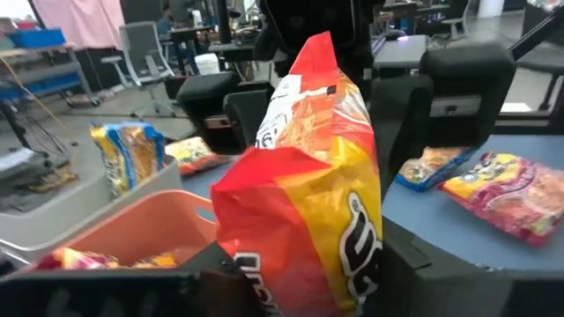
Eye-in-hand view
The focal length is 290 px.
The surface at (152, 187) sits 35.7 cm from the camera.
The direct distance between the surface at (67, 181) and the surface at (110, 84) works out to 298.7 cm.
From where the picture was taken, the surface at (6, 151) is about 275.2 cm away.
A string stretched from the surface at (206, 239) to the surface at (152, 187) would measure 10.0 cm.
In this image, the depth of the surface at (226, 83) is roughly 17.6 cm.
The surface at (304, 18) lies at roughly 15.5 cm from the camera.
The surface at (110, 84) appears at a camera distance of 476.8 cm.
From the camera's viewpoint, the farther of the surface at (206, 239) and the surface at (67, 181) is the surface at (67, 181).
